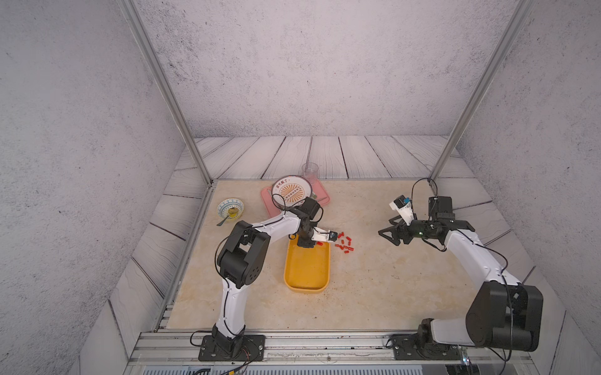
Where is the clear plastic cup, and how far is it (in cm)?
(310, 170), 122.3 cm
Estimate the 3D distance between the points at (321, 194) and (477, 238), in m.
0.701
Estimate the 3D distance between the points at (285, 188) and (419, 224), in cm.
65.3
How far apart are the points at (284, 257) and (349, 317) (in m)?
0.306
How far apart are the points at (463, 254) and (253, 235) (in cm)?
49.1
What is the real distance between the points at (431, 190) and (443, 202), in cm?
60.2
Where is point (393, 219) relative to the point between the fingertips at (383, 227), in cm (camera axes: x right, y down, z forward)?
3.9, -2.6, 0.9
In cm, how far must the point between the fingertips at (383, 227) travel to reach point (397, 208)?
11.1
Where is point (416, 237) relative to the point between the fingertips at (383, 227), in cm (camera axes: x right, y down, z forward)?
7.2, 1.8, -10.0
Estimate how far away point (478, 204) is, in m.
0.947
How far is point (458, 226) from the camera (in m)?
0.613
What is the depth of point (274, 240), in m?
0.625
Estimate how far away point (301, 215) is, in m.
0.736
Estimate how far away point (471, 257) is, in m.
0.515
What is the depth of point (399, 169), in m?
1.233
